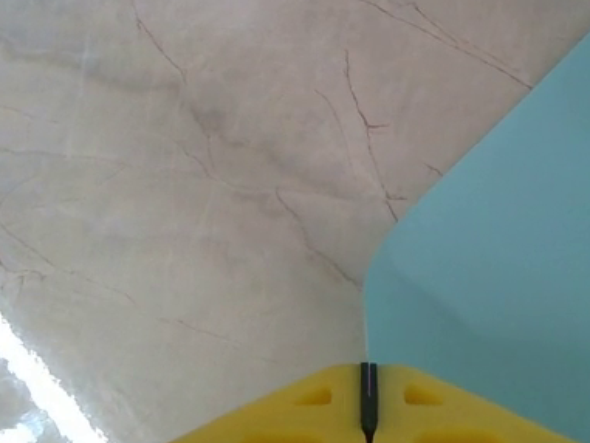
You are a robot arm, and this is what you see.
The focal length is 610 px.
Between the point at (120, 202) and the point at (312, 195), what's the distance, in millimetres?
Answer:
That's roughly 37 mm.
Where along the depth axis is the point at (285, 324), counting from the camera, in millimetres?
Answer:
The depth is 117 mm.
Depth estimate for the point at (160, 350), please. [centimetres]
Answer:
About 11.9 cm from the camera.
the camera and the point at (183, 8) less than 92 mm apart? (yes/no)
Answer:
no
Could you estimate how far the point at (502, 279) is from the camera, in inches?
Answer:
That's 4.4 in.
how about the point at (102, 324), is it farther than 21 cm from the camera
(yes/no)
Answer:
no
